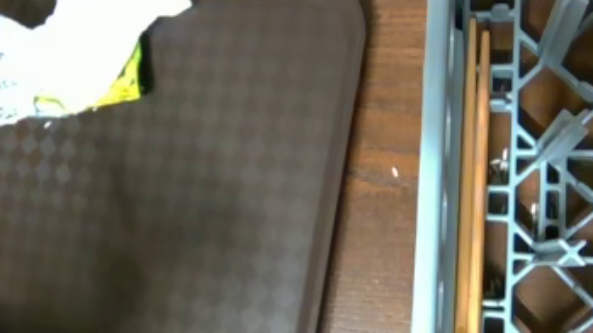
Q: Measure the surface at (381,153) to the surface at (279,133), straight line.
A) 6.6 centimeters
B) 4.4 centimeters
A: A
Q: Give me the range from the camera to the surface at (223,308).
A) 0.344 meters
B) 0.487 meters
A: A
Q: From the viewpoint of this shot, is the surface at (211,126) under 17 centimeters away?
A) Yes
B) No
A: B
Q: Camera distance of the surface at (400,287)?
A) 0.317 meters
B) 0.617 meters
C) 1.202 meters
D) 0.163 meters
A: A
